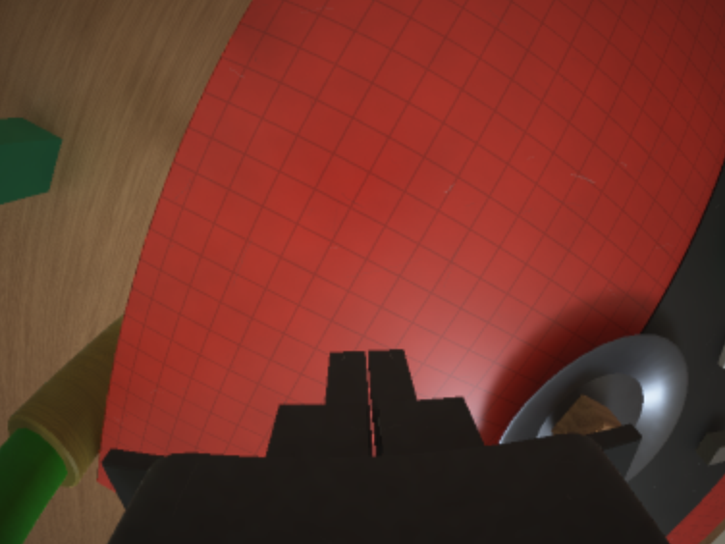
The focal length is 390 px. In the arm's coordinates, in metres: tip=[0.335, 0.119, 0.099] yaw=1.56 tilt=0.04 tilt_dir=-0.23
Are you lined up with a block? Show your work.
Block: at (587, 417)
Spot straight below the gripper: (361, 270)
Error right in the picture ≈ 0.154 m
Error up in the picture ≈ -0.104 m
Picture right, in the arm's axes = (cos(yaw), sin(yaw)) = (cos(1.56), sin(1.56)) = (0.011, 1.000)
Picture up, in the arm's axes = (-sin(yaw), cos(yaw)) = (-1.000, 0.011)
Move = error right × picture right + error up × picture up = 0.154 × (0.011, 1.000) + (-0.104) × (-1.000, 0.011) = (0.106, 0.153) m
Goal = tip + move = (0.335, 0.119) + (0.106, 0.153) = (0.441, 0.272) m
Distance to move = √(0.106² + 0.153²) = 0.186 m
Lined up (within 0.02 m)? 0.186 ≥ 0.02, so no
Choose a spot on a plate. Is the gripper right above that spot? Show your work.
Plate: at (617, 384)
Spot straight below the gripper: (361, 270)
Error right in the picture ≈ 0.193 m
Error up in the picture ≈ -0.097 m
Picture right, in the arm's axes = (cos(yaw), sin(yaw)) = (cos(1.56), sin(1.56)) = (0.011, 1.000)
Picture up, in the arm's axes = (-sin(yaw), cos(yaw)) = (-1.000, 0.011)
Move = error right × picture right + error up × picture up = 0.193 × (0.011, 1.000) + (-0.097) × (-1.000, 0.011) = (0.099, 0.192) m
Goal = tip + move = (0.335, 0.119) + (0.099, 0.192) = (0.434, 0.311) m
Distance to move = √(0.099² + 0.192²) = 0.216 m
Lined up (within 0.02 m)? 0.216 ≥ 0.02, so no
